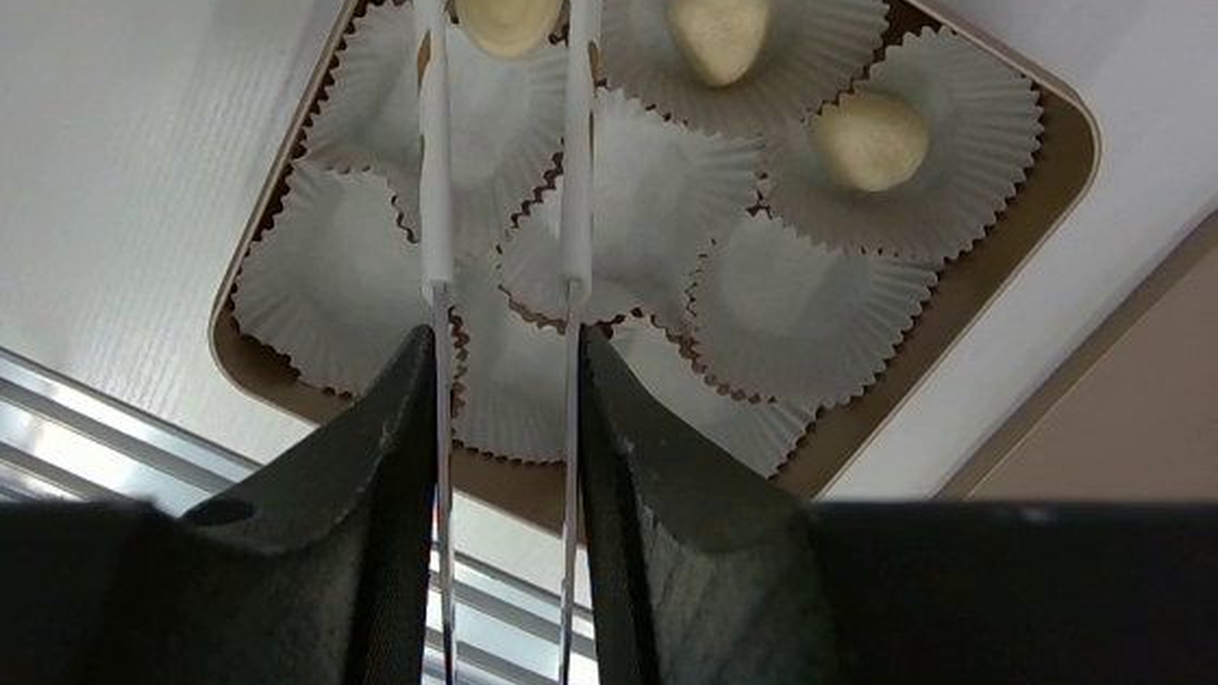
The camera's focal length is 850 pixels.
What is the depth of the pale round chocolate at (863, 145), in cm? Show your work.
Real size ≈ 2.9 cm
Edges: (829, 171), (912, 111)
Apparent size = √((912 − 829)² + (171 − 111)²) = 102 px
Distance = focal length × real size ÷ apparent size = 850 × 2.9 ÷ 102 = 24.2 cm
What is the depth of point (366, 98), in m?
0.261
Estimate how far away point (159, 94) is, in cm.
27.4
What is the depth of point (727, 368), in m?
0.267
